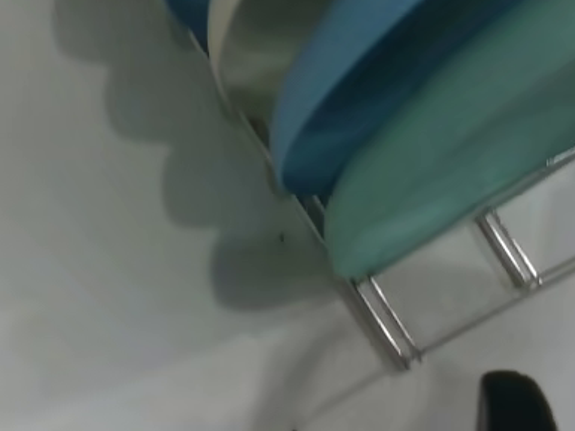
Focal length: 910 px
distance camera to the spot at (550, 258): 430 millimetres.
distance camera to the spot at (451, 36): 281 millimetres.
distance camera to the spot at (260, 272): 353 millimetres.
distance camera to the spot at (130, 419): 307 millimetres.
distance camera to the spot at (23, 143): 330 millimetres.
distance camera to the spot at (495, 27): 237 millimetres.
